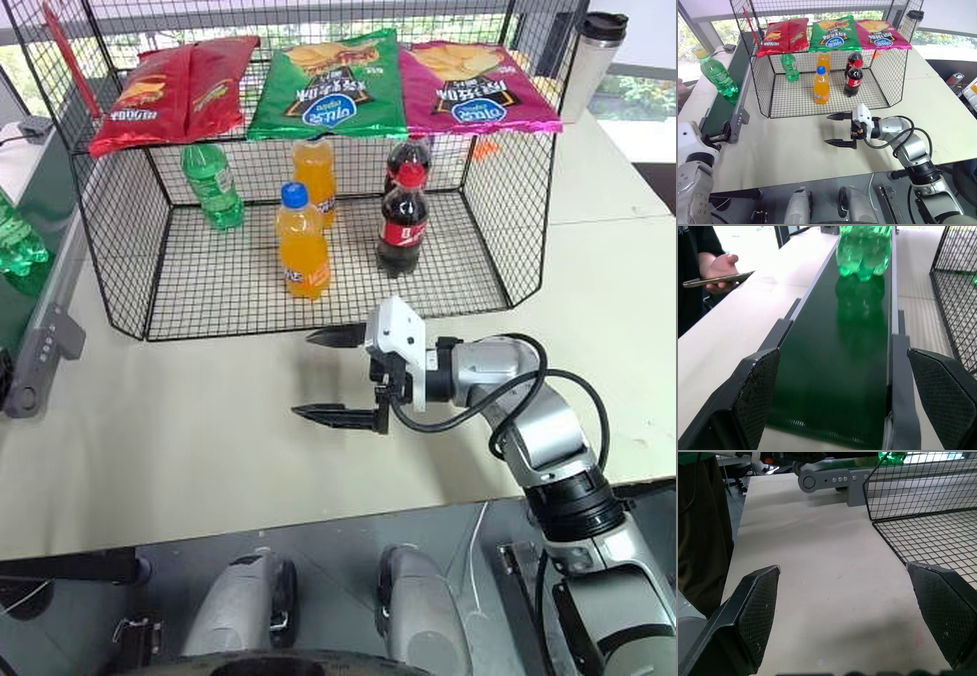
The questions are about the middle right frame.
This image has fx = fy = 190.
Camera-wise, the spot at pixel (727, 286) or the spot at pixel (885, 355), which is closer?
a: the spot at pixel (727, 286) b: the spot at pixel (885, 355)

b

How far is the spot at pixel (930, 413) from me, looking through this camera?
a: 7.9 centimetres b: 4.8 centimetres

a

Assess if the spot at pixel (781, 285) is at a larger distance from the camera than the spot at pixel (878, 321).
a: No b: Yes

b

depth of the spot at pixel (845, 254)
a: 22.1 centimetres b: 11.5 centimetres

a

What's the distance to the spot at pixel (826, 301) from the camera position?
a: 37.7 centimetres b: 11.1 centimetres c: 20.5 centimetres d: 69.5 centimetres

c

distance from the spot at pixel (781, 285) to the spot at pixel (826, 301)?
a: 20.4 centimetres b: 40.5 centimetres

a

